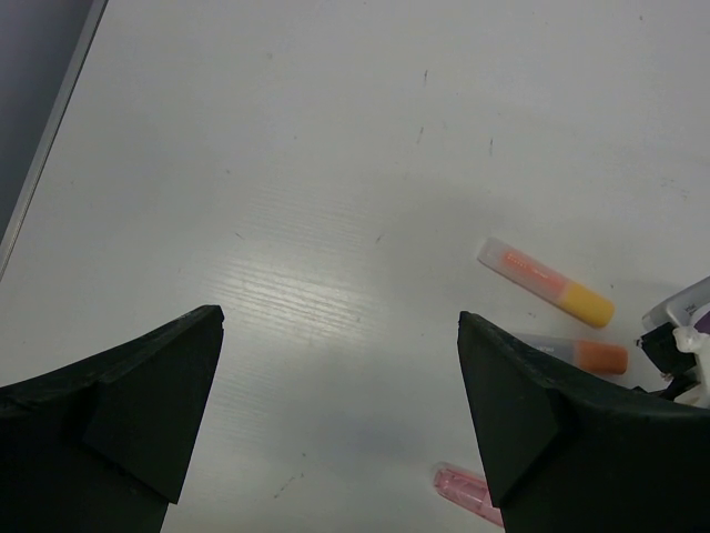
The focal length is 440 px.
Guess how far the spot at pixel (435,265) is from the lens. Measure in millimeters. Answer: ~367 millimeters
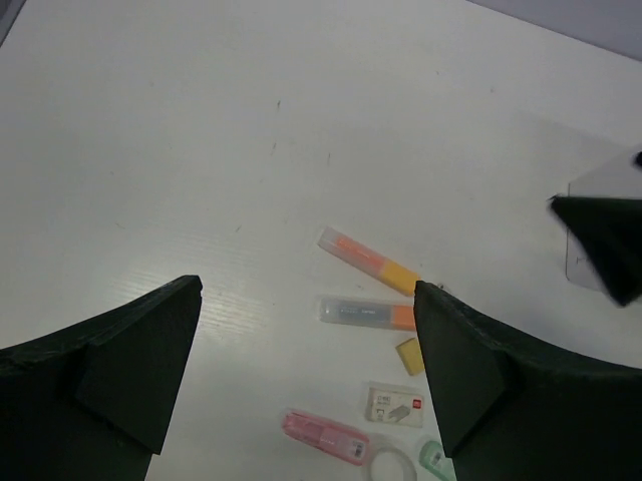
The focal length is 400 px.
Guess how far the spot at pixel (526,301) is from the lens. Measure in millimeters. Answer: ~460 millimeters
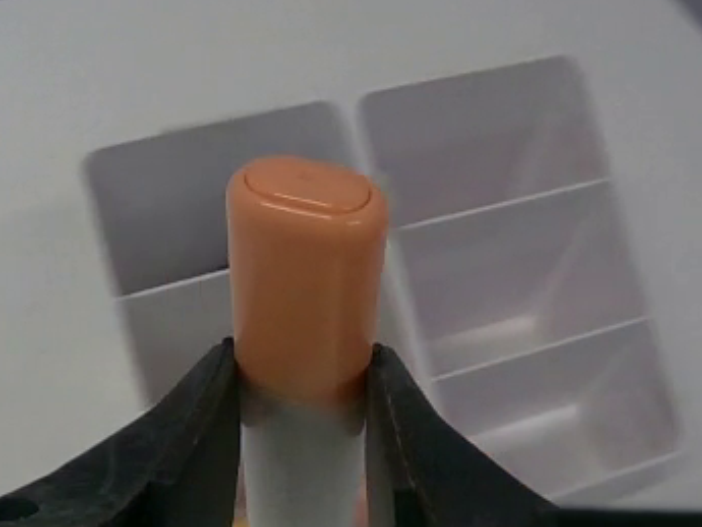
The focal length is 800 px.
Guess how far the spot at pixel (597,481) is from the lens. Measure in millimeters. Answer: ~296 millimeters
